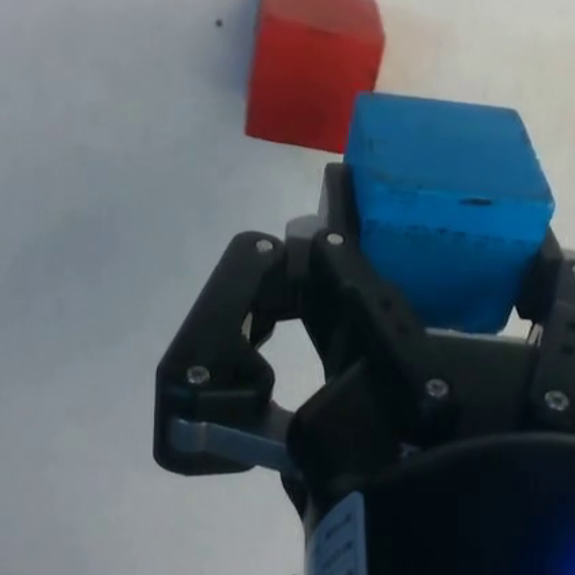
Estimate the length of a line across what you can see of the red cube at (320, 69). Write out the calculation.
Real size: about 4.8 cm
Edges: (254, 61), (377, 76)
Size in the image = sqrt((377 - 254)^2 + (76 - 61)^2) = 124 px
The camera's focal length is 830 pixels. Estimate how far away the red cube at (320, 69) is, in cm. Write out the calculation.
Distance = focal length * real size / size in the image = 830 * 4.8 / 124 = 32.1 cm
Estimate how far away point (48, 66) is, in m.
0.368
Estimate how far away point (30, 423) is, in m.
0.507
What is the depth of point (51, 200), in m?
0.410
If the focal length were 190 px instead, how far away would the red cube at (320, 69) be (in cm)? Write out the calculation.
Distance = focal length * real size / size in the image = 190 * 4.8 / 124 = 7.4 cm
